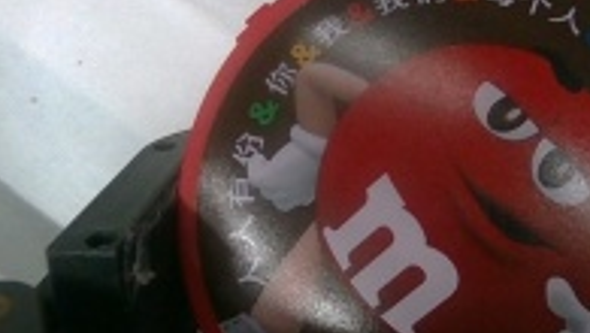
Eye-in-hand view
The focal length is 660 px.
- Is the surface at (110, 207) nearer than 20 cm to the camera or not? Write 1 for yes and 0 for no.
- 1
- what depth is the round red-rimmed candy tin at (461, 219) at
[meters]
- 0.074 m
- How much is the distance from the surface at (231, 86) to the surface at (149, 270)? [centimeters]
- 2.3 cm
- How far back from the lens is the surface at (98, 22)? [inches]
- 6.4 in
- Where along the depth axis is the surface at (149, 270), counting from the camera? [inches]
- 3.0 in
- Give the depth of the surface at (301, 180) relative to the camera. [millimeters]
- 78 mm
